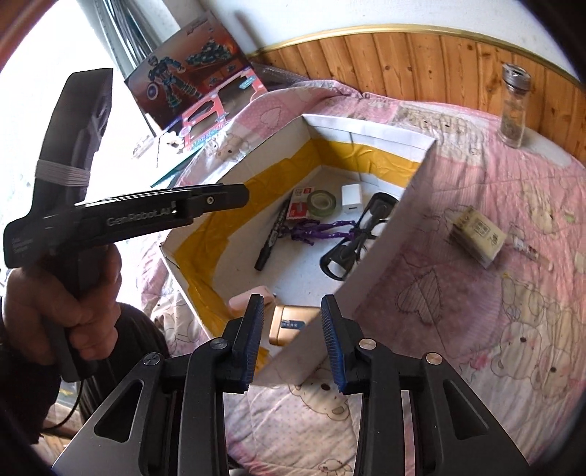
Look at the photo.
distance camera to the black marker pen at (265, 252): 34 cm
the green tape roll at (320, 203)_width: 5 cm
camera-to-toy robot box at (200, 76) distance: 64 cm
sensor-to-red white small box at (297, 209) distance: 36 cm
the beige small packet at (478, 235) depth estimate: 21 cm
